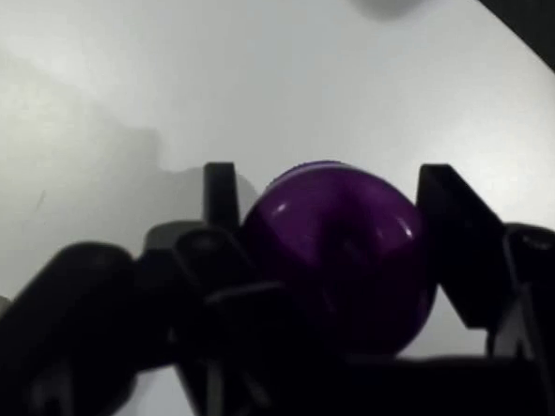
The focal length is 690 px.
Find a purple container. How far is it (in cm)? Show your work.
Pixel: (333, 232)
Edges: (277, 178), (424, 323)
Size in pixels = sqrt((424 - 277)^2 + (323 - 178)^2) = 206 px
Real size: about 4.4 cm
Distance = focal length * real size / size in pixels = 690 * 4.4 / 206 = 14.7 cm
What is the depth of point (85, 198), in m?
0.313
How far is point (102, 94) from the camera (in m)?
0.318
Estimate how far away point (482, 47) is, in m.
0.307
